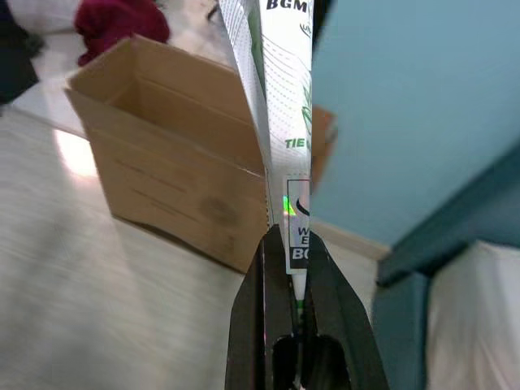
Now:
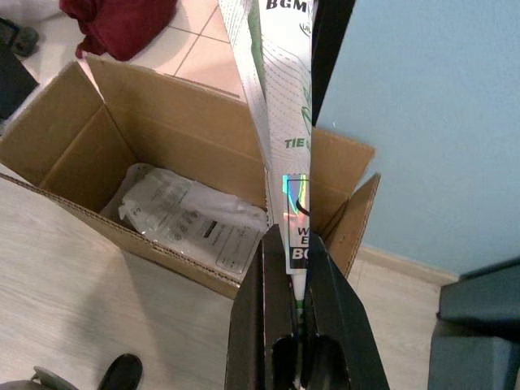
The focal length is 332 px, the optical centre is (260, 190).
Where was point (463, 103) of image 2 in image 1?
[383, 85]
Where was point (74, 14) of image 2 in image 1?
[84, 30]
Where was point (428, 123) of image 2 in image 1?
[364, 100]
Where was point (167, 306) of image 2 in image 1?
[152, 265]
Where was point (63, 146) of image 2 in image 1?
[106, 100]
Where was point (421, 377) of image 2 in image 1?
hidden
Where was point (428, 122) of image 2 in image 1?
[364, 98]
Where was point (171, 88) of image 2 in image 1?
[198, 67]
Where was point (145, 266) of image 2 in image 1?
[133, 231]
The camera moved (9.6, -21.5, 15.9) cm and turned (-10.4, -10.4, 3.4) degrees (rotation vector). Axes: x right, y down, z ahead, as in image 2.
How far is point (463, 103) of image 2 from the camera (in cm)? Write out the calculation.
Same point in image 1: (383, 85)
Lens distortion: small
Corrected for the turn = (383, 85) rotated by (10.4, 10.4, -3.4) degrees = (462, -11)
Parallax in y = -11 - 103 = -114 px
Pixels from centre = -11 - 190 = -201 px
Depth = (focal length * move down - pixels from centre * move ahead) / parallax = (332 * (-21.5) - (-201) * 15.9) / (-114) = (-7138 - (-3195.9)) / (-114) = -3942.1 / (-114) = 34.6 cm
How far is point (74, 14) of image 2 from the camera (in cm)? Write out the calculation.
Same point in image 1: (84, 30)
Lens distortion: small
Corrected for the turn = (84, 30) rotated by (10.4, 10.4, -3.4) degrees = (131, -25)
Parallax in x = 131 - 74 = 57 px
Pixels from centre = 131 - 260 = -129 px
Depth = (focal length * move right - pixels from centre * move ahead) / parallax = (332 * 9.6 - (-129) * 15.9) / 57 = (3187.2 - (-2051.1)) / 57 = 5238.3 / 57 = 91.9 cm
